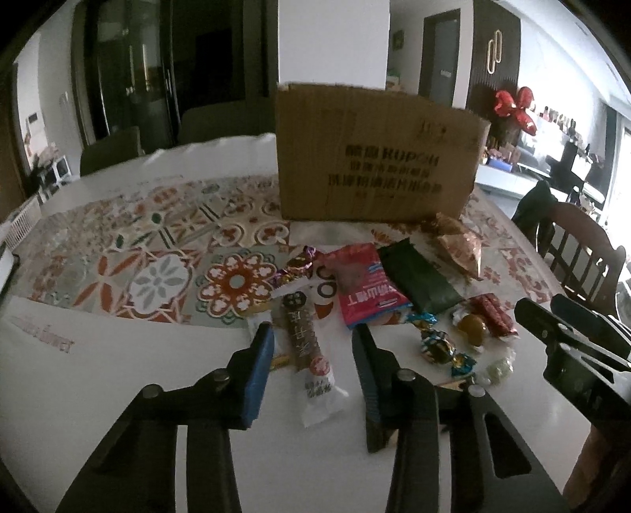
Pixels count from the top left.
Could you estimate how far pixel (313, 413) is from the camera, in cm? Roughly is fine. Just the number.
13
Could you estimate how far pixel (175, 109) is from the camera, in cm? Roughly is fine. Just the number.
112
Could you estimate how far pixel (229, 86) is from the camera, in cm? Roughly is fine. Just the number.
114
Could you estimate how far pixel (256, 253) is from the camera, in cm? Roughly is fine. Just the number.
24
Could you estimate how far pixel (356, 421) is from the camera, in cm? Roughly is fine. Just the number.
13
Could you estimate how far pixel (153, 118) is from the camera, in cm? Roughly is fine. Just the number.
114
